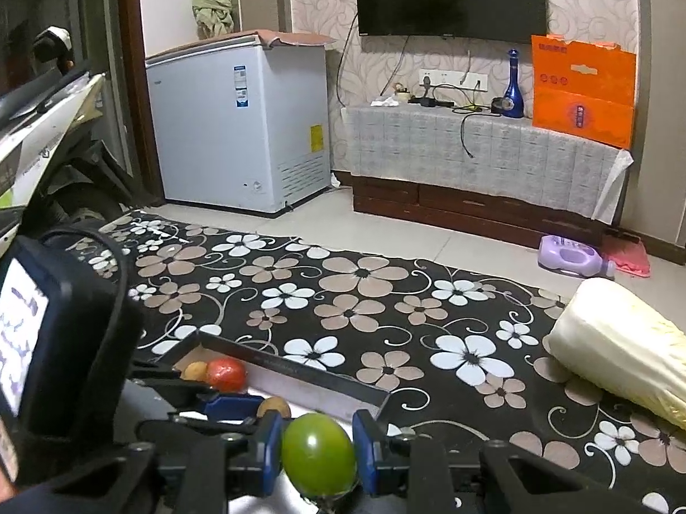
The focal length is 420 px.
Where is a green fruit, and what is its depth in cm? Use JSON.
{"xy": [318, 462], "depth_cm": 12.2}
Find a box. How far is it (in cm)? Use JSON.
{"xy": [325, 385], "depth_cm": 28.5}
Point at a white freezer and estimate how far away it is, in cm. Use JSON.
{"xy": [240, 126], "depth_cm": 171.2}
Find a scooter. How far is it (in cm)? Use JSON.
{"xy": [0, 159], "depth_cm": 79.1}
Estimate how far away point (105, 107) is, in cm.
191.4
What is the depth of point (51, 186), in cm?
107.3
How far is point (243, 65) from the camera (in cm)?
152.1
